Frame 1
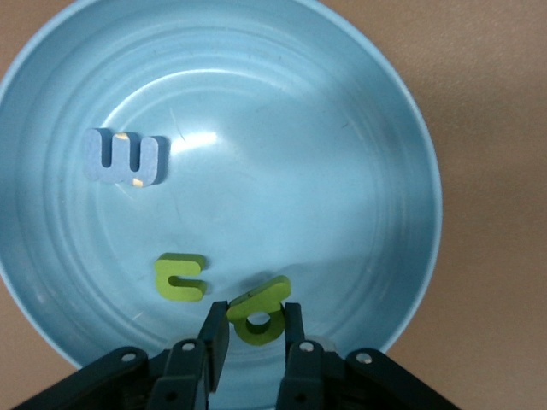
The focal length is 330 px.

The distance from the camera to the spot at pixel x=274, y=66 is 14.3 centimeters.
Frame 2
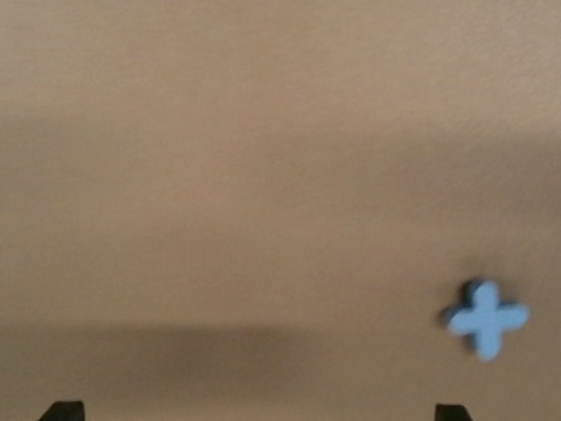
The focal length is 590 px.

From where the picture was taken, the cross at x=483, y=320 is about 21.8 centimeters away.
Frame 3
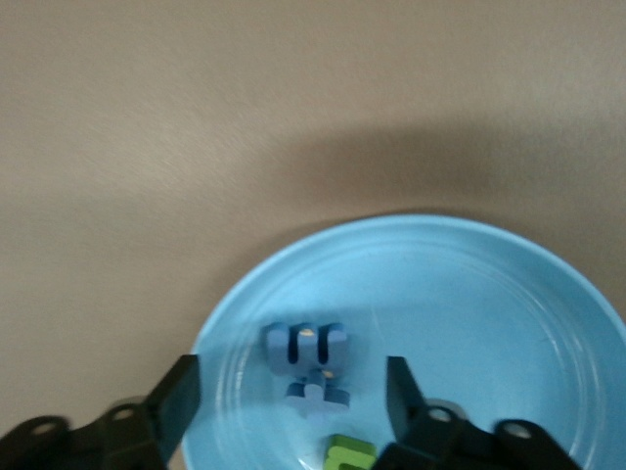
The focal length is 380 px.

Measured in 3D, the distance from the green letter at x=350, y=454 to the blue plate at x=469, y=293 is 9.7 centimeters.
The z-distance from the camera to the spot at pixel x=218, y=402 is 18.2 centimeters.
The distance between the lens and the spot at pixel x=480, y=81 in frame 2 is 21.0 centimeters.
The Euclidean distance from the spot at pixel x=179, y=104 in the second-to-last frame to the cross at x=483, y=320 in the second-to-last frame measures 13.5 centimeters.
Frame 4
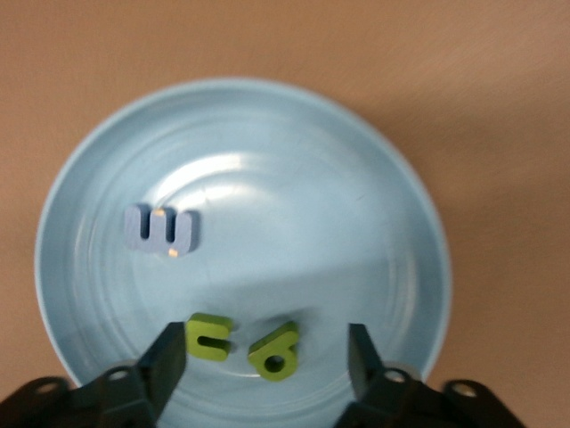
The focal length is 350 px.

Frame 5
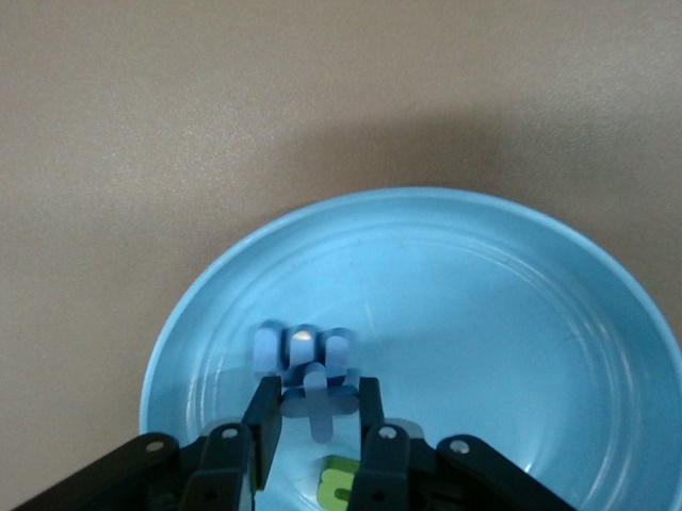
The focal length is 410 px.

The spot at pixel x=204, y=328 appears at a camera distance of 15.7 centimeters.
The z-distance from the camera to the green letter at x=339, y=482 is 17.2 centimeters.
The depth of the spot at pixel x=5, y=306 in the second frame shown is 21.4 centimeters.
